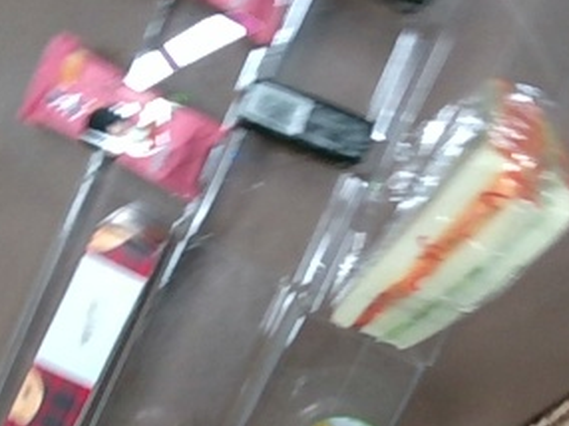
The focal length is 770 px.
Which has the lower depth value, the spot at (404, 96) or the spot at (394, 289)?
a. the spot at (404, 96)
b. the spot at (394, 289)
Answer: b
Please determine how far apart the spot at (249, 281) and the spot at (394, 289) are.
a. 14.2 centimeters
b. 20.5 centimeters
Answer: b
The spot at (249, 281) further away than the spot at (414, 309)?
a. No
b. Yes
Answer: b
Need depth of the spot at (122, 22) from the camera.
a. 55.1 centimeters
b. 80.9 centimeters
Answer: a
From the spot at (404, 96), how far is the spot at (70, 301)?
a. 27.2 centimeters
b. 18.3 centimeters
Answer: a
